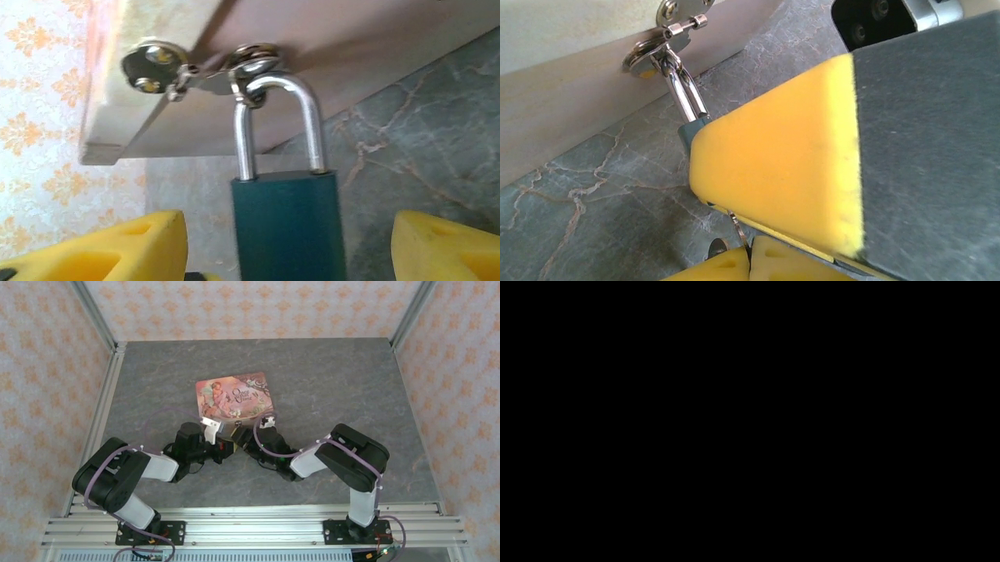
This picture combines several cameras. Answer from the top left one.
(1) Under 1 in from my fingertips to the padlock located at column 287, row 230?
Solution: Yes.
